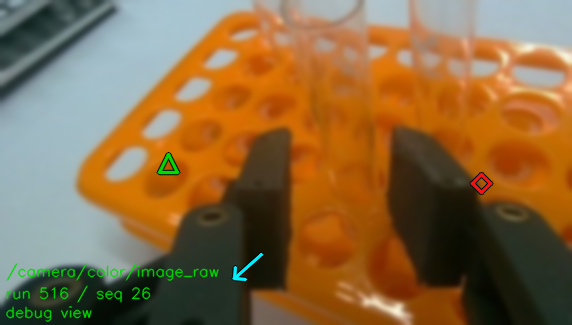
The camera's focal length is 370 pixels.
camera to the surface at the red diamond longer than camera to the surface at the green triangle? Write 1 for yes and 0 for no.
0
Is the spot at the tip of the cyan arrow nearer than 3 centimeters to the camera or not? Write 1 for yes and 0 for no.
0
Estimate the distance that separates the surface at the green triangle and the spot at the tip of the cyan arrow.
9.7 centimeters.
